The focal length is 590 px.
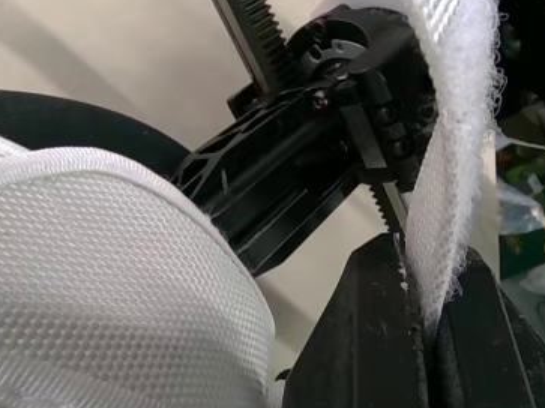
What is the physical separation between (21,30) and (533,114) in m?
0.13

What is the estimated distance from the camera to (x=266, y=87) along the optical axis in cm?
16.3

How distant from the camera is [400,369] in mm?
61

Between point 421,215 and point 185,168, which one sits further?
point 185,168

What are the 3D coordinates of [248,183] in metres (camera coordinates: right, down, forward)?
(-0.005, -0.004, 0.131)

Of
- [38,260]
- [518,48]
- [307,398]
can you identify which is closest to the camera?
[307,398]

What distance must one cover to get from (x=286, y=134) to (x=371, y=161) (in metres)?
0.02

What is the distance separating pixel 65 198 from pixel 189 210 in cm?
2.3

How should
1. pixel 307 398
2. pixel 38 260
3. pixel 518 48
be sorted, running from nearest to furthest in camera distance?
pixel 307 398 < pixel 38 260 < pixel 518 48

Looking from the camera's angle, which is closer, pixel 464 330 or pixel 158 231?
pixel 464 330

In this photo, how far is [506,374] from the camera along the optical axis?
0.06 metres

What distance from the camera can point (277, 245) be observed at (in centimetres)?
13.4

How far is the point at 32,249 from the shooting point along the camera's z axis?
91mm

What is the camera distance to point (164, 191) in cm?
11.0

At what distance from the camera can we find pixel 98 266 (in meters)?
0.10

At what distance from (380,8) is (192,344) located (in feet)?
0.35

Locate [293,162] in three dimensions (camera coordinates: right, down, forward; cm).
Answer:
(0.5, -1.0, 14.1)

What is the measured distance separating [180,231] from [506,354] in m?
0.06

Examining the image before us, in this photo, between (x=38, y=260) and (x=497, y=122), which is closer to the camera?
(x=38, y=260)

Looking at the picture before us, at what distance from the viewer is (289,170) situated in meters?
0.14

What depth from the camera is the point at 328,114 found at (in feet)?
0.48

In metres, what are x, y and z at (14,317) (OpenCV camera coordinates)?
(-0.035, 0.015, 0.085)
